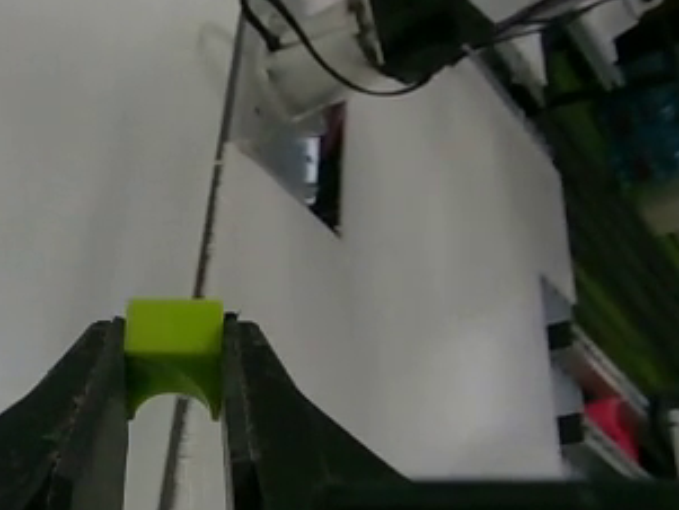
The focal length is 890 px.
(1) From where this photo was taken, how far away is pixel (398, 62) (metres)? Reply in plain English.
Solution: Seen from the camera, pixel (398, 62) lies at a depth of 0.591m.
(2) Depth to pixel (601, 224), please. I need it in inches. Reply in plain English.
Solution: The z-distance from the camera to pixel (601, 224) is 168.5in.
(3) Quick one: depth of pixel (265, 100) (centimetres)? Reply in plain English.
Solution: Seen from the camera, pixel (265, 100) lies at a depth of 63.5cm.
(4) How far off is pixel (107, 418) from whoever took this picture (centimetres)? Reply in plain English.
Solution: Relative to the camera, pixel (107, 418) sits at a depth of 11.3cm.
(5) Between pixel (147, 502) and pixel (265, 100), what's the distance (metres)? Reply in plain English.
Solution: From pixel (147, 502) to pixel (265, 100) it is 0.315m.
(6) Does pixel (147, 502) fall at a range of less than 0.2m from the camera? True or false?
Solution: False.
